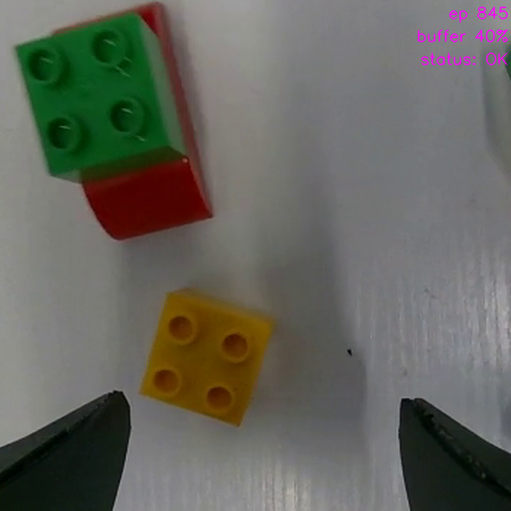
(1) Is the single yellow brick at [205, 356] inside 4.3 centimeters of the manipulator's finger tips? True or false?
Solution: True.
